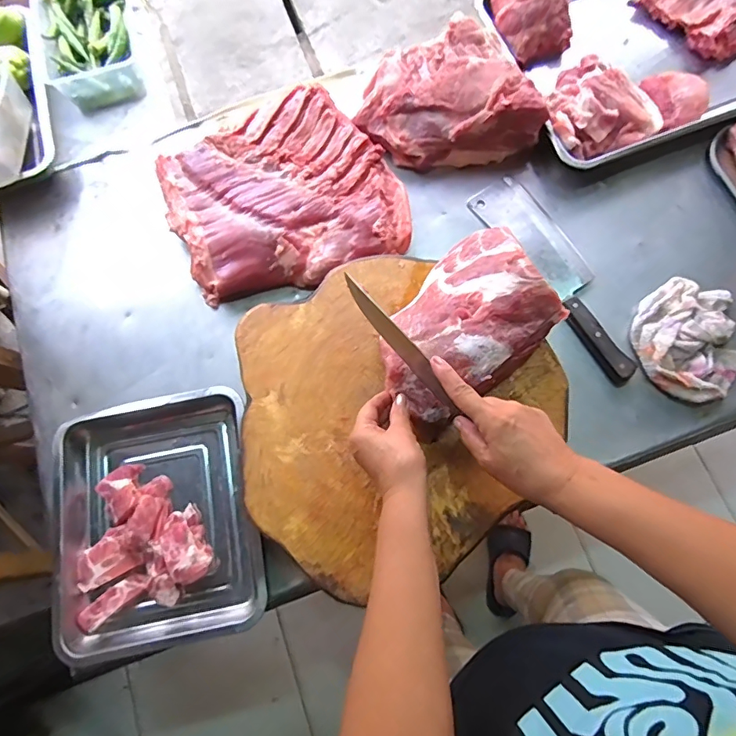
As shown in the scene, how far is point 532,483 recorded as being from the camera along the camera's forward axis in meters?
0.416

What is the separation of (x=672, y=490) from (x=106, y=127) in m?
1.500

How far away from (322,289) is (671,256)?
1.759ft

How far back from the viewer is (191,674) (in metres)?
1.169

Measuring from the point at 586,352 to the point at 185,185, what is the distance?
649 mm

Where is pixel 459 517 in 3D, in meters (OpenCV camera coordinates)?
(0.104, 0.171, 0.546)

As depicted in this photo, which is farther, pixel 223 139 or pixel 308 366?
pixel 223 139

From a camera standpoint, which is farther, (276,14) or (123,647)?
(276,14)

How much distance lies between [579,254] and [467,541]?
18.51 inches

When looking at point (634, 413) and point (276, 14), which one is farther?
point (276, 14)

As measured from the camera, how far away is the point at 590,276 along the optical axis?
725mm

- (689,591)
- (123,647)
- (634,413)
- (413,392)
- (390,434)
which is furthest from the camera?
(634,413)

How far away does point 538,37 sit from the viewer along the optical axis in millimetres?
792

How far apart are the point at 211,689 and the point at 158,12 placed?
2.278 metres

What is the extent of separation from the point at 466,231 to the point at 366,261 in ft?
0.694

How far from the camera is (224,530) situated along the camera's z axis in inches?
25.21

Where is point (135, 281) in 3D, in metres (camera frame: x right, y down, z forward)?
(-0.361, -0.134, 0.741)

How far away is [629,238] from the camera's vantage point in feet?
2.441

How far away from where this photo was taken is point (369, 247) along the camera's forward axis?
2.306ft

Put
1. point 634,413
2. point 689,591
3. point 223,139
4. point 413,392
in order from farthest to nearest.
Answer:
point 223,139
point 634,413
point 413,392
point 689,591

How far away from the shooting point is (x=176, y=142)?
0.801 meters

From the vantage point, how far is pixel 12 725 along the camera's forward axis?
107.9cm

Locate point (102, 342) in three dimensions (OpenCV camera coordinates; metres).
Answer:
(-0.396, -0.038, 0.711)
